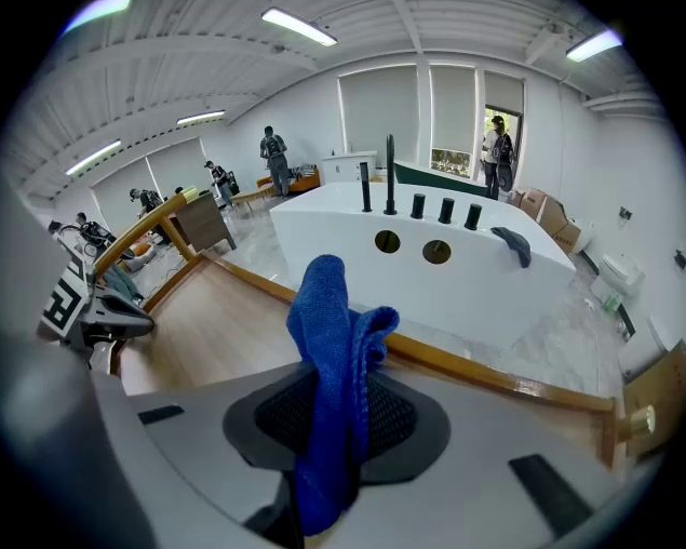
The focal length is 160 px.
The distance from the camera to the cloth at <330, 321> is 0.10 metres.
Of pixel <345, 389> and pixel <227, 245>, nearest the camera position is pixel <345, 389>.
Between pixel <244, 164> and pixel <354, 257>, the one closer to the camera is pixel <354, 257>.
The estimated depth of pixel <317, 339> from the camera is 0.09 metres.
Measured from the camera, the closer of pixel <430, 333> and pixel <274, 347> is pixel <274, 347>.
